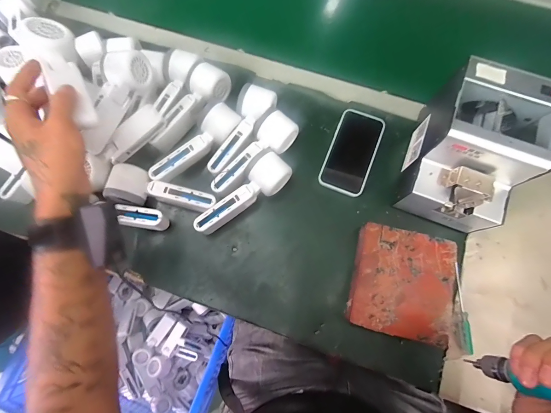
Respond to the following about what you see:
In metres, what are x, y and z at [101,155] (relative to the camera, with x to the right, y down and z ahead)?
(-0.261, -0.077, 0.443)

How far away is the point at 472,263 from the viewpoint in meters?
0.45

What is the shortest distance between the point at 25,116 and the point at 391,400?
0.68 m

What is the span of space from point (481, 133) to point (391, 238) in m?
0.17

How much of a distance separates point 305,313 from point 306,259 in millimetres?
78

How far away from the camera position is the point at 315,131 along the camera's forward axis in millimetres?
509

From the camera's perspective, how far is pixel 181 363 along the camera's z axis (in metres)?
0.91

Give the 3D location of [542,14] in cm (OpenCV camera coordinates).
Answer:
(56.8, -40.8, 62.7)

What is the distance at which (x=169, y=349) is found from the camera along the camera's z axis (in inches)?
34.50

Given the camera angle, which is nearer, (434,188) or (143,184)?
(434,188)

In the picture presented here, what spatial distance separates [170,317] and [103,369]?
24.82 inches

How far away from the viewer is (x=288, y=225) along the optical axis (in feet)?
1.50

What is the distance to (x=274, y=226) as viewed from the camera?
1.504 feet

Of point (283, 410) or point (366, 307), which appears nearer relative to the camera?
point (366, 307)

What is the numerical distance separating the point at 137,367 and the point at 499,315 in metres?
0.92

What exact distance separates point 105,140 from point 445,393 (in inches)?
23.75

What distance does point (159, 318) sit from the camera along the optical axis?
0.91 metres

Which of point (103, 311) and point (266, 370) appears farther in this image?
point (266, 370)

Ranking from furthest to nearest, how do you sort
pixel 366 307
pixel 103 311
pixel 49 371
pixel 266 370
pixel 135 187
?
pixel 266 370 → pixel 135 187 → pixel 366 307 → pixel 103 311 → pixel 49 371

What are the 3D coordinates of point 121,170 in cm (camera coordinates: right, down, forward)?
(-22.7, -5.3, 43.5)

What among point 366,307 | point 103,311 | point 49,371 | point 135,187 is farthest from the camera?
point 135,187

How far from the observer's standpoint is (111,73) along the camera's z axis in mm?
432

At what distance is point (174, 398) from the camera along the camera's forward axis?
88.5 cm
